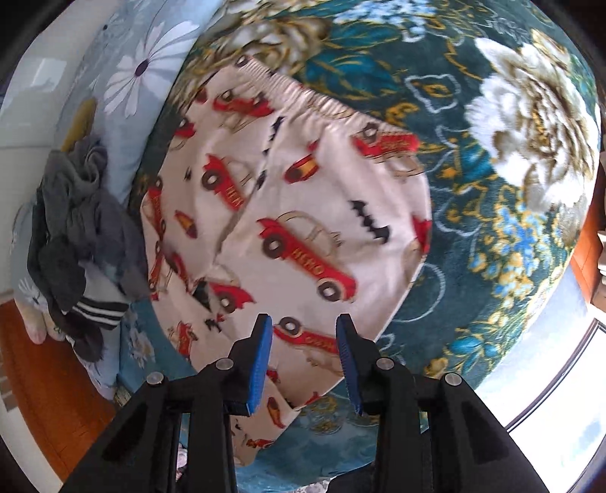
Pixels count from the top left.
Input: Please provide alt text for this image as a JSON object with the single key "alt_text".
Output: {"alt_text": "A black gripper with blue fingertips above a pale pink garment printed with red cars, lying on a teal floral fabric."}
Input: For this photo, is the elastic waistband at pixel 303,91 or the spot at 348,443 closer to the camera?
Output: the elastic waistband at pixel 303,91
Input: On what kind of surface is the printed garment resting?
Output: The garment is resting on a dark teal fabric with a floral pattern.
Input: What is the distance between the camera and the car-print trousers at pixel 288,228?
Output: approx. 223mm
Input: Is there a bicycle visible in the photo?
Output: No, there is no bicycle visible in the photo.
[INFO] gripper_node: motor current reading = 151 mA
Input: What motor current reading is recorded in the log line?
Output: The recorded motor current reading is 151 mA.
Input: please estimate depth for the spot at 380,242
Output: approx. 194mm
